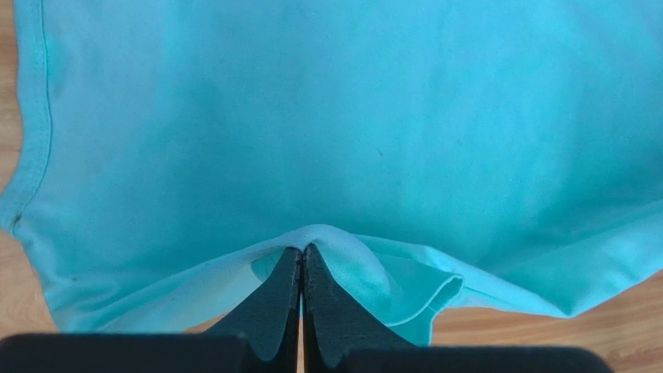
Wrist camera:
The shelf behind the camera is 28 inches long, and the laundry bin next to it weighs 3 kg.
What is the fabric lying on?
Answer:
A wooden surface
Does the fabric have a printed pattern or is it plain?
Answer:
It is plain
Check which of point 204,318 and the cloth at pixel 354,99 is farther from the camera. Tell me briefly.
Answer:
It would be the cloth at pixel 354,99.
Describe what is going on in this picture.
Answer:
A dark gripper is pinching the near edge of a turquoise piece of fabric, which may be a garment. The fabric is spread over a light brown wooden surface and is bunched up where it is held.
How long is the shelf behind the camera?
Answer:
The shelf behind the camera is 28 inches long.
What distance is there between point 522,159 and the cloth at pixel 354,99? Tell me briefly.
Answer:
Somewhere around 15.4 centimetres.
